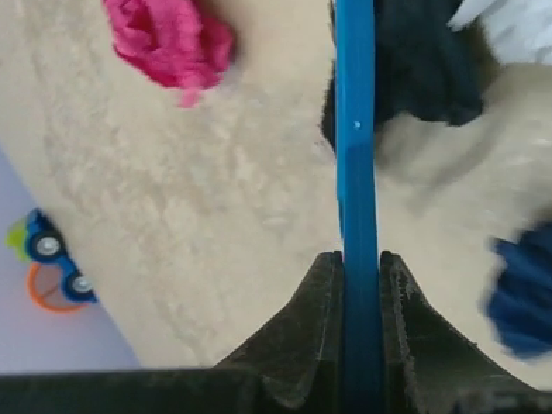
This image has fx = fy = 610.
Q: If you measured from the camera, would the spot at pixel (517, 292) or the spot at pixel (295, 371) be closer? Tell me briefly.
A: That's the spot at pixel (295, 371).
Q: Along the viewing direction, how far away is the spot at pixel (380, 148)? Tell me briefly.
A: I'd estimate 23.0cm.
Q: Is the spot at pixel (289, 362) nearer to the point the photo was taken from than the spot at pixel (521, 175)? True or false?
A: true
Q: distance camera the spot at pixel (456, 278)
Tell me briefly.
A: Roughly 22.7cm.
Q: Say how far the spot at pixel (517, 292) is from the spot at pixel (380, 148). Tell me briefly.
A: Approximately 7.7cm.
